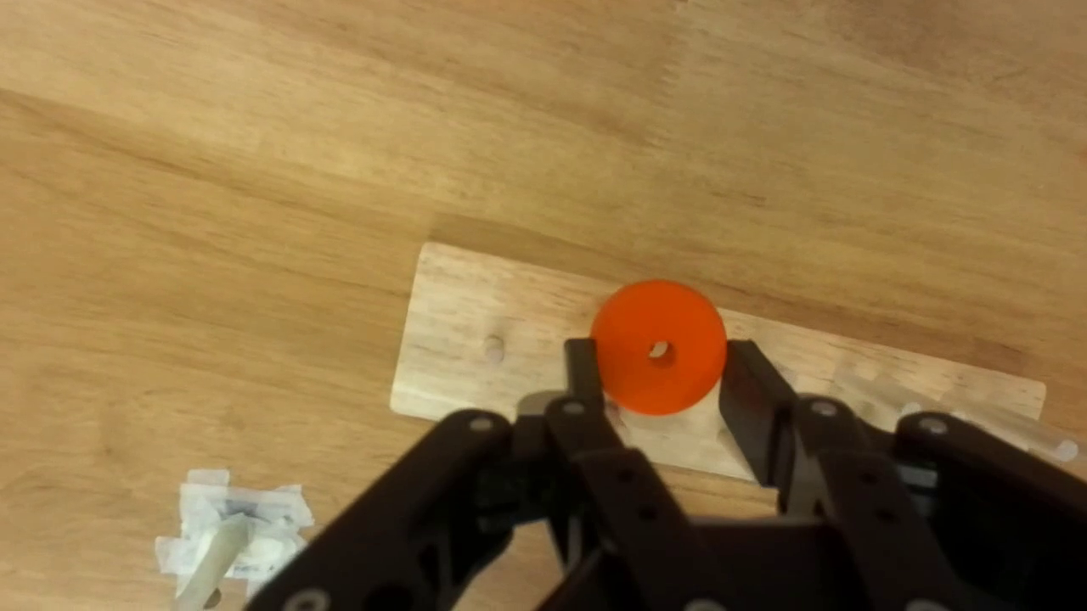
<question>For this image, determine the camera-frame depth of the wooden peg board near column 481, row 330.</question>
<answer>8 inches</answer>
